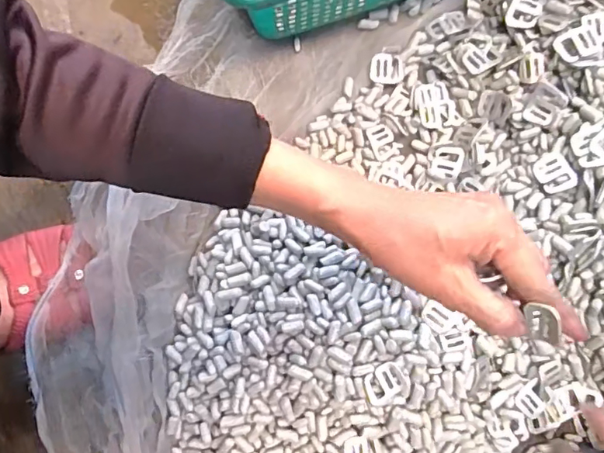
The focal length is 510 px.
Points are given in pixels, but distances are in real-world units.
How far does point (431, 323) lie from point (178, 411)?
23.4cm

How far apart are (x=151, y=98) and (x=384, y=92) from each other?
29.0 cm

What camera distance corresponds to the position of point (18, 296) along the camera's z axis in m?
0.43

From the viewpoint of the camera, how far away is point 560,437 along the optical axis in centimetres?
45.4

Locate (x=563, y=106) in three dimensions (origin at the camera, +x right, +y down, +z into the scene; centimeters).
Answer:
(22.2, -10.2, 43.3)

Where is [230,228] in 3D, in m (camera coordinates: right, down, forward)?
(-0.065, 0.002, 0.469)

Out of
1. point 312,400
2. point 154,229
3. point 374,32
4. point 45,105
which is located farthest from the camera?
point 374,32

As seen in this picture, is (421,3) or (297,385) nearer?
(297,385)

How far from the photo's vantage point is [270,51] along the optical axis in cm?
51.0

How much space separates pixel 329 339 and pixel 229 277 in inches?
4.29

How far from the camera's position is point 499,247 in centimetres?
26.0

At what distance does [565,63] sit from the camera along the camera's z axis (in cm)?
43.9

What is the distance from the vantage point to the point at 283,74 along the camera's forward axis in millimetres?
504

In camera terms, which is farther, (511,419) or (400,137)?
(400,137)

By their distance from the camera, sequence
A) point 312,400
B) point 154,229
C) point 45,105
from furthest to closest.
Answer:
1. point 154,229
2. point 312,400
3. point 45,105

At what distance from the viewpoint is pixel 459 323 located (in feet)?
1.38

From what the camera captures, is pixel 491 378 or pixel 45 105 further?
pixel 491 378

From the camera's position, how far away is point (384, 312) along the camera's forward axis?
1.345 ft

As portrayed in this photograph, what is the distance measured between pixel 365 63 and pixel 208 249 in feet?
0.76

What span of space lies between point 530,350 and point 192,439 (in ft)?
1.01

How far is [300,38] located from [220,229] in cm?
20.9

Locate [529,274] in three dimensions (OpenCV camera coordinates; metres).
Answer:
(0.119, 0.025, 0.267)

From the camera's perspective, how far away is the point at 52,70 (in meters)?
0.25
